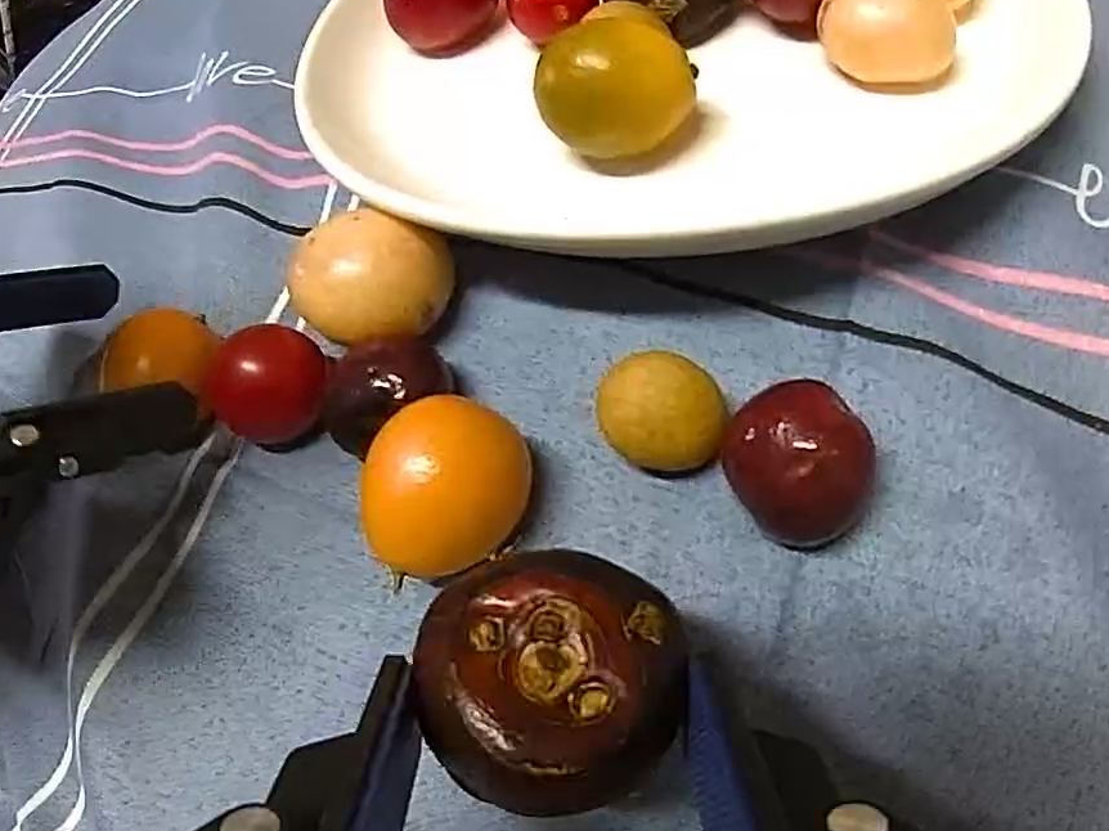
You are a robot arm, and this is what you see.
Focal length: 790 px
<question>If the robot must leave behind whichever item appears nearer the bottom of the photo, which of the dark brown fruit at pixel (549,666) or the orange fruit at pixel (449,468) does it take?</question>
<answer>the orange fruit</answer>
<question>Sweeping a ruler's edge bottom-to-top across the picture, which object does it meet first, the dark brown fruit at pixel (549,666) or the orange fruit at pixel (449,468)?</question>
<answer>the dark brown fruit</answer>
